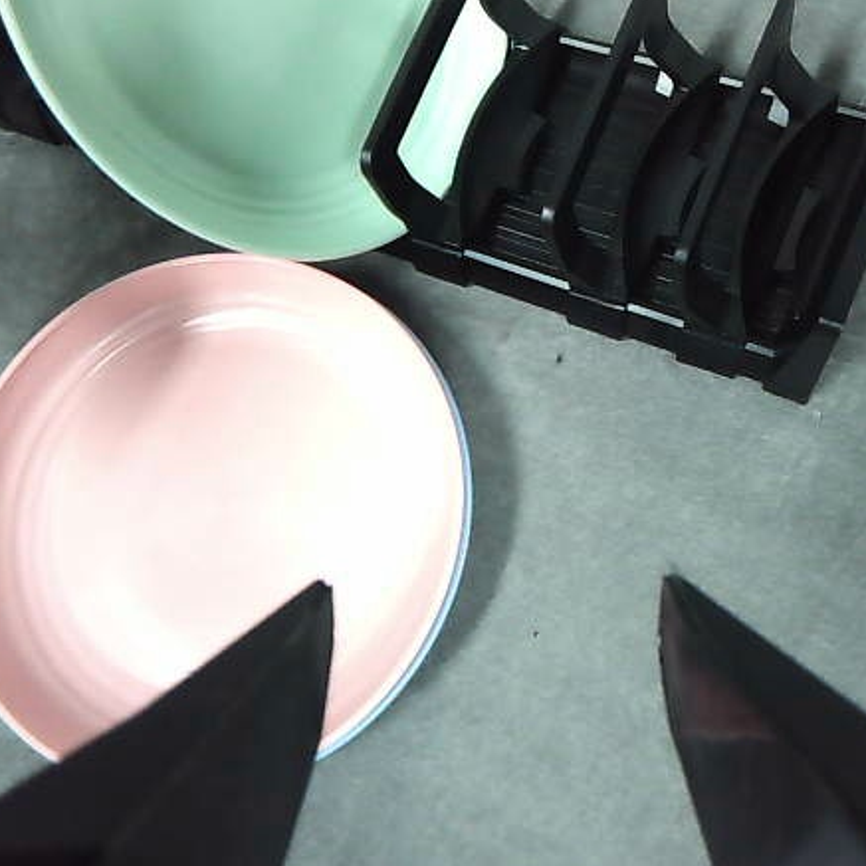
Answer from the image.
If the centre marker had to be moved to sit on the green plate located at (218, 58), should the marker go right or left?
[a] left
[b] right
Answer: a
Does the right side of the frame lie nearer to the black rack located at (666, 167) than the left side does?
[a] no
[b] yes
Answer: b
